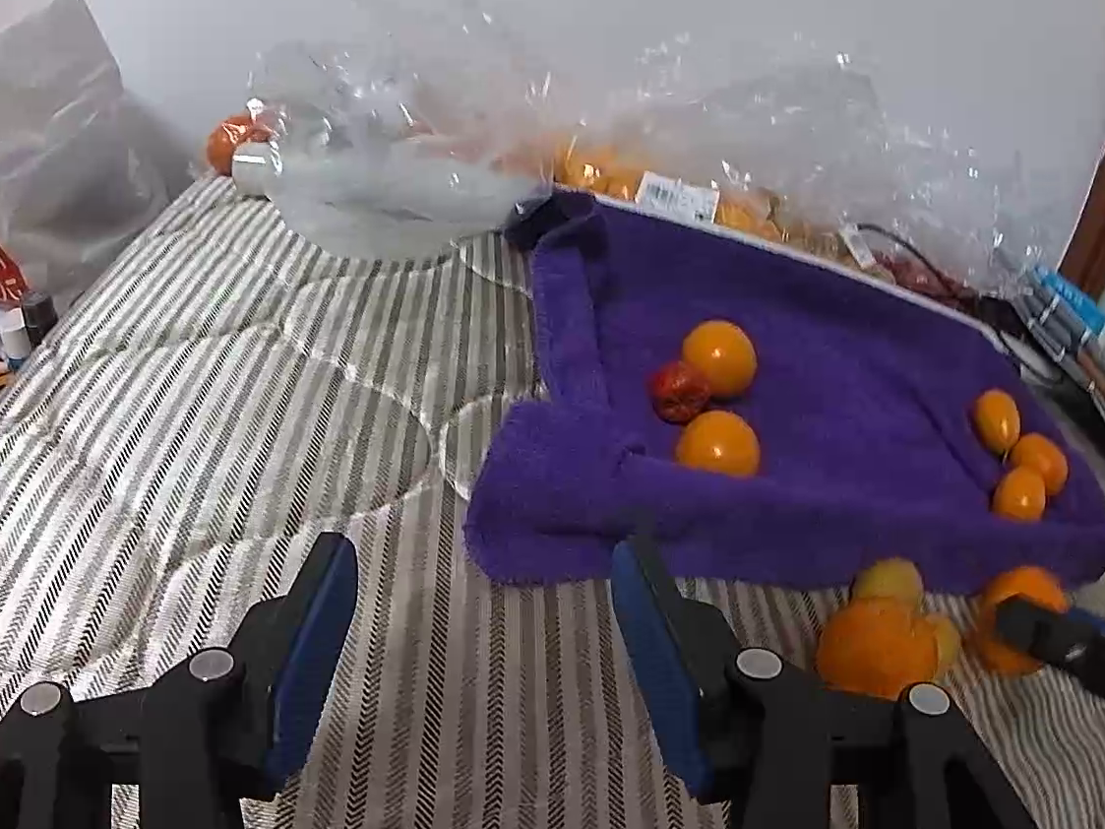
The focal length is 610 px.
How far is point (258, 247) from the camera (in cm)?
29.5
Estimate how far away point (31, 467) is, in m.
0.161
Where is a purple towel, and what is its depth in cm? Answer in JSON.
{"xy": [863, 391], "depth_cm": 28.8}
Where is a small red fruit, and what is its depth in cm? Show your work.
Position in the image: (677, 391)
Endpoints: (655, 410), (701, 373)
Size in the image = √((701 − 655)² + (410 − 373)²) = 59 px
Actual size ≈ 2.3 cm
Distance = focal length × actual size ÷ size in the image = 610 × 2.3 ÷ 59 = 23.8 cm
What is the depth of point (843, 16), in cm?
38.6
